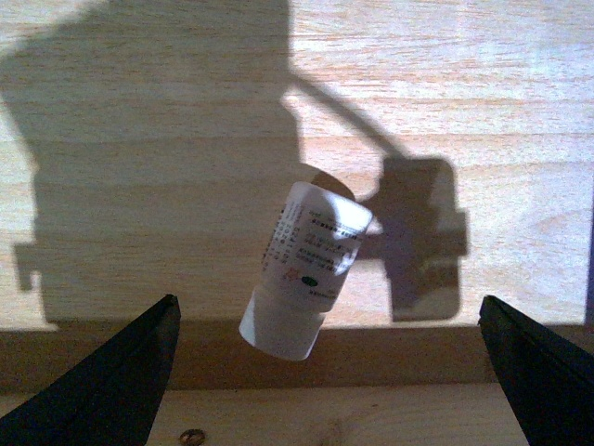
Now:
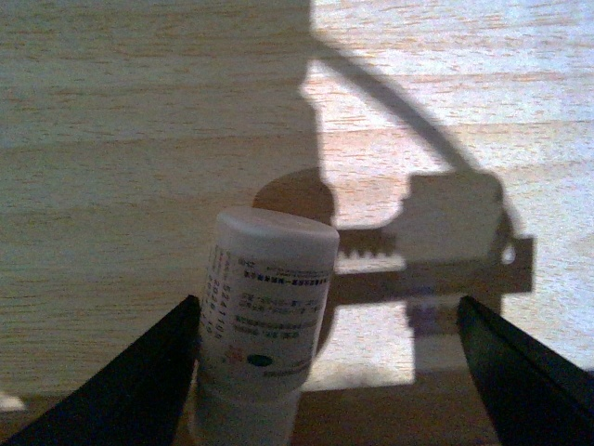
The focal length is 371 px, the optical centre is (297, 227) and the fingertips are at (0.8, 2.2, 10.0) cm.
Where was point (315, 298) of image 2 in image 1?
[352, 247]
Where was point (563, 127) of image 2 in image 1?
[523, 138]
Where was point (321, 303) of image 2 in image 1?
[354, 253]
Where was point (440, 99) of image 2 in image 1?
[432, 115]
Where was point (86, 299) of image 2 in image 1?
[175, 250]
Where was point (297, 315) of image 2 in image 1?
[339, 256]
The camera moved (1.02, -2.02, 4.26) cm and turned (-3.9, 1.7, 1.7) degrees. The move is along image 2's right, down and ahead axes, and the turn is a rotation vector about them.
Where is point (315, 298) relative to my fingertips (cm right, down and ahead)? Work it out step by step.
Match in image 1: (352, 247)
Lens distortion: small
With the camera's turn undone = (352, 247) rotated by (3.9, -1.7, -1.7) degrees = (341, 220)
Shift in y = 220 − 298 = -78 px
Pixels from centre = 220 − 227 = -7 px
Depth = (focal length × move down − pixels from centre × move ahead) / shift = (371 × (-2.02) − (-7) × 4.26) / (-78) = (-749.42 − (-29.82)) / (-78) = -719.6 / (-78) = 9.2 cm
Right of the camera = (x − centre x) × depth / focal length = (315 − 297) × 9.2 / 371 = 0.4 cm
Down from the camera = (y − centre y) × depth / focal length = (298 − 227) × 9.2 / 371 = 1.8 cm
Offset = (right, down, depth) − fingertips = (0.4, 1.8, 9.2) − (0.8, 2.2, 10.0) = (-0.4, -0.4, -0.8) cm
Between the fingers? yes
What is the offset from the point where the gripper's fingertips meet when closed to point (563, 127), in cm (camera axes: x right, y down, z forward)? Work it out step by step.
Match in image 1: (523, 138)
Lens distortion: small
With the camera's turn undone = (523, 138) rotated by (3.9, -1.7, -1.7) degrees = (509, 106)
Shift in x = 509 − 563 = -54 px
Pixels from centre = 509 − 297 = 212 px
Depth = (focal length × move right − pixels from centre × move ahead) / shift = (371 × 1.02 − 212 × 4.26) / (-54) = (378.42 − 903.12) / (-54) = -524.7 / (-54) = 9.7 cm
Right of the camera = (x − centre x) × depth / focal length = (563 − 297) × 9.7 / 371 = 7.0 cm
Down from the camera = (y − centre y) × depth / focal length = (127 − 227) × 9.7 / 371 = -2.6 cm
Offset = (right, down, depth) − fingertips = (7.0, -2.6, 9.7) − (0.8, 2.2, 10.0) = (6.2, -4.8, -0.3) cm
Between the fingers? no
